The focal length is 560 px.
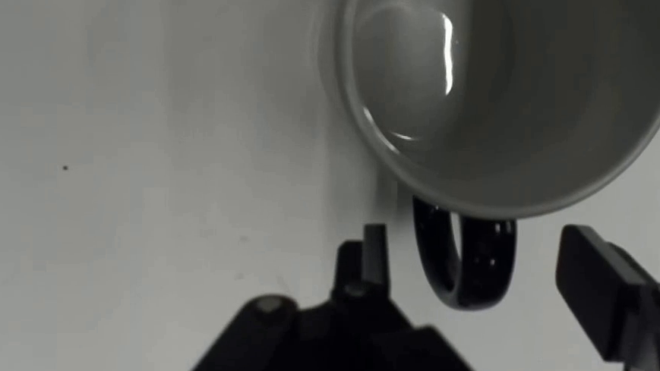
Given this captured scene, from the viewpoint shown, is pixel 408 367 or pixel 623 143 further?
pixel 623 143

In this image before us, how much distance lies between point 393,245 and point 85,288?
130 millimetres

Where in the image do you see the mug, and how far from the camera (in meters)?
[525,72], 0.204 meters

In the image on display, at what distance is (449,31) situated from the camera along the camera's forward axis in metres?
0.221

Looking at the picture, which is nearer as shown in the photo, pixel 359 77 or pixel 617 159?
pixel 617 159

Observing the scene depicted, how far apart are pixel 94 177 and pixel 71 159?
0.011 m

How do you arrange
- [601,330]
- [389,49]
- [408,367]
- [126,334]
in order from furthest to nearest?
1. [126,334]
2. [389,49]
3. [601,330]
4. [408,367]

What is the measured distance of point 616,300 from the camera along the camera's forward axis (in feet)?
0.427

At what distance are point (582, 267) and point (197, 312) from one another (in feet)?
0.528

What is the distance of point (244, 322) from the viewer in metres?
0.114

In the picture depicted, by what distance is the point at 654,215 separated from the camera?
9.53 inches

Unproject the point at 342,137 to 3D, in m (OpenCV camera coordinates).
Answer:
(0.005, -0.020, 0.232)

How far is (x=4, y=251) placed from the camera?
0.771 feet

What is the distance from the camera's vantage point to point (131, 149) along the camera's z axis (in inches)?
9.02

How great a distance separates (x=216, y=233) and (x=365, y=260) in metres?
0.111

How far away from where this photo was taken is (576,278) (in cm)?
15.7

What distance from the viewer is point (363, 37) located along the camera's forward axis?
0.722 feet

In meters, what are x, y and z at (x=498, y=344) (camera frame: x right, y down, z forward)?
(0.079, 0.074, 0.253)
